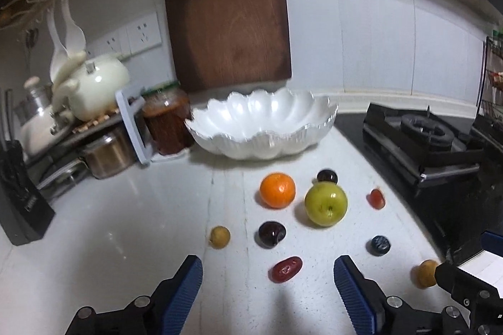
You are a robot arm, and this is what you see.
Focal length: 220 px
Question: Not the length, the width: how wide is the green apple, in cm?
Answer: roughly 4.7 centimeters

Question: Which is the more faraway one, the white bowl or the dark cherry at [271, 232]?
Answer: I think the white bowl.

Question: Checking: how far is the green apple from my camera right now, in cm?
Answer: 22.3 centimeters.

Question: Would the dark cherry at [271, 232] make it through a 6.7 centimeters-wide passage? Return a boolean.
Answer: true

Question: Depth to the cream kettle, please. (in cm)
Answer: Its depth is about 29.4 centimeters.

